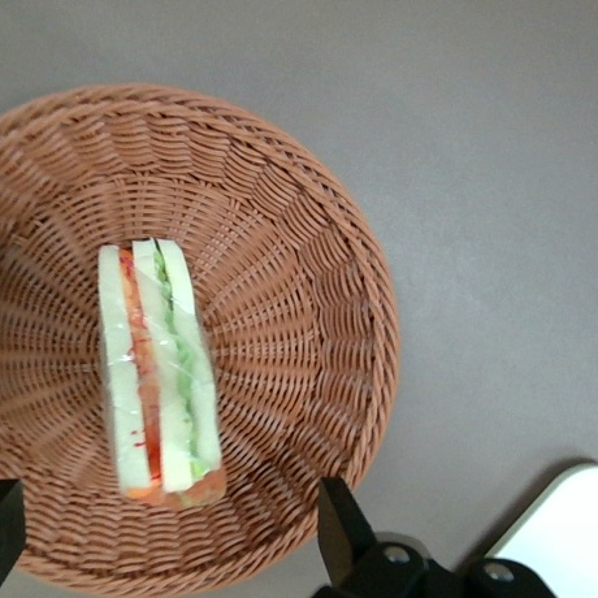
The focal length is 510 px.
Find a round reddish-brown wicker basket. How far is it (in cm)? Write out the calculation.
Position in the image: (337, 234)
Endpoints: (135, 85), (135, 596)
Span in the image = 596 − 85 = 511 px
Physical span ≈ 29.0 cm
Distance from the camera = focal length × physical span ÷ span in the image = 510 × 29.0 ÷ 511 = 28.9 cm
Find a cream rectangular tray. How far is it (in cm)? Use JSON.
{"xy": [594, 545], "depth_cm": 36.0}
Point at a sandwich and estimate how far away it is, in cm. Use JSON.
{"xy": [159, 369], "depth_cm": 23.7}
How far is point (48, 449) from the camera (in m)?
0.33
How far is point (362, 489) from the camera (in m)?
0.35
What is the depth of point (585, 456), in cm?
35.5
